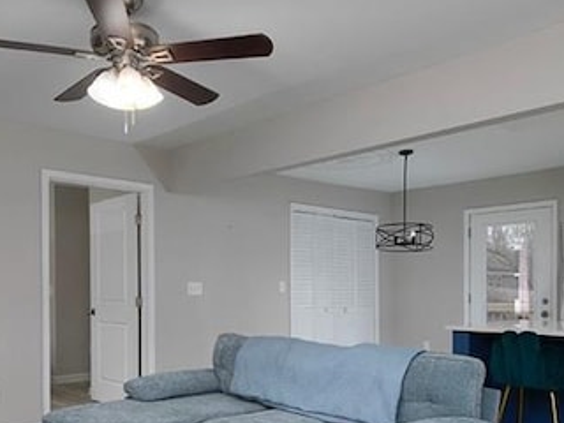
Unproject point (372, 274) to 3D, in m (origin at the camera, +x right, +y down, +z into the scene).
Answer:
(1.13, 0.81, 7.43)

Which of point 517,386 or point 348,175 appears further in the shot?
point 348,175

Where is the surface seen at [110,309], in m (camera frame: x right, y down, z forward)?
(-1.64, 0.93, 5.35)

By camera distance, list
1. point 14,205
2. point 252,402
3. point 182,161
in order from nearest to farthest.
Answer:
point 252,402 → point 14,205 → point 182,161

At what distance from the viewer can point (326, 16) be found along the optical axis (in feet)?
9.35

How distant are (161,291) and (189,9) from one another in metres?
2.95

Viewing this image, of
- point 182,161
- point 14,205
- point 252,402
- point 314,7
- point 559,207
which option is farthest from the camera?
point 559,207

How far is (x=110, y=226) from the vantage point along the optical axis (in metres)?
5.42

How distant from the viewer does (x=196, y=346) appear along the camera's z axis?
5.32 meters

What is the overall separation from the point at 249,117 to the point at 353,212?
3.11m

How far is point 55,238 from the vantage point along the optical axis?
6.77 m

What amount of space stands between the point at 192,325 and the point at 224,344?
1.54m

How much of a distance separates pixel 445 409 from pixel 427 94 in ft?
5.72

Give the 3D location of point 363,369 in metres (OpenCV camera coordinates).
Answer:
(0.43, 0.83, 3.02)

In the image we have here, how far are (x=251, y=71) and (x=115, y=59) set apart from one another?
1194 millimetres

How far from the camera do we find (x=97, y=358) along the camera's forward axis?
5453mm

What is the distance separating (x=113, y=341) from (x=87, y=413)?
2.29 metres

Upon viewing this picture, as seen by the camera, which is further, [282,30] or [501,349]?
[501,349]

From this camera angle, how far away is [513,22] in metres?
2.95

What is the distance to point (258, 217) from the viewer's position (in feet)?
19.9

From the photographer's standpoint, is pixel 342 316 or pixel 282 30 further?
pixel 342 316

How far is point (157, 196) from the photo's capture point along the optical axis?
5194 mm

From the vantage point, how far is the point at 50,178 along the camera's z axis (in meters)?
4.53
